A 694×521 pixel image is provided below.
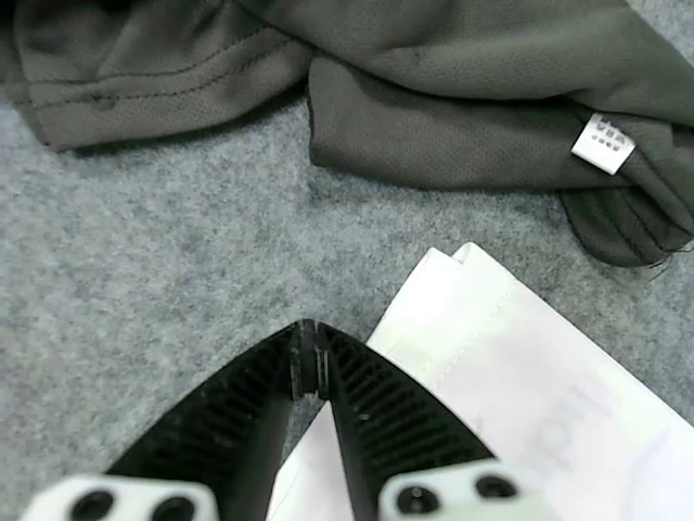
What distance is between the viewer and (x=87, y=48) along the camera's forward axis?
0.437 ft

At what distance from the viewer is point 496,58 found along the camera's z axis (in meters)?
0.13

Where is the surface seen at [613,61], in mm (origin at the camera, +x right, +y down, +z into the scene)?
(77, -53, 137)

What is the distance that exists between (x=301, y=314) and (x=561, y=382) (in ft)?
0.28

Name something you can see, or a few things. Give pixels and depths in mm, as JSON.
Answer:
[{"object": "small white tag", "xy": [604, 144], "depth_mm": 140}]

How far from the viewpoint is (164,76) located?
139 mm

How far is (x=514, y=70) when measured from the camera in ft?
0.44

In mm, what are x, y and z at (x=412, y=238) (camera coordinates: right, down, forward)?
(25, -5, 158)

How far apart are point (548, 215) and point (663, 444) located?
0.09 metres

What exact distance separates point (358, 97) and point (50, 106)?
0.08m

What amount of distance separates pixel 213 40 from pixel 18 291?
0.295 feet

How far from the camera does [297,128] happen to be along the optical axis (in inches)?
6.03

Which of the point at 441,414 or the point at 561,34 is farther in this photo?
the point at 561,34

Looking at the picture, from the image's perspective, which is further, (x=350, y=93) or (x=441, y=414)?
(x=350, y=93)

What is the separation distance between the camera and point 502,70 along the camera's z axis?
0.14m

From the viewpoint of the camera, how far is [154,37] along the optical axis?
0.14 m

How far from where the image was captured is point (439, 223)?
16.0 centimetres

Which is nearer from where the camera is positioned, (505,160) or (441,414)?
(441,414)
